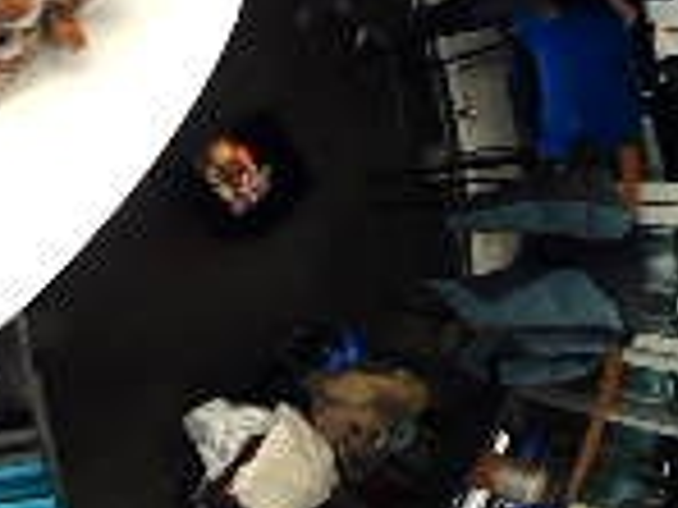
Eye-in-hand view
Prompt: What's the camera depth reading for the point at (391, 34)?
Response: 54.2 in

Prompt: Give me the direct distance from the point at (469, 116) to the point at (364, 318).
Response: 61.0 in

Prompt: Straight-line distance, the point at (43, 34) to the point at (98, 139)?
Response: 4.0 in

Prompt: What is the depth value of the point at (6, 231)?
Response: 6.8 in

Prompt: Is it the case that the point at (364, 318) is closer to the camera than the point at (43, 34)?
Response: no

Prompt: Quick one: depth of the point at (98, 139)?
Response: 8.7 in

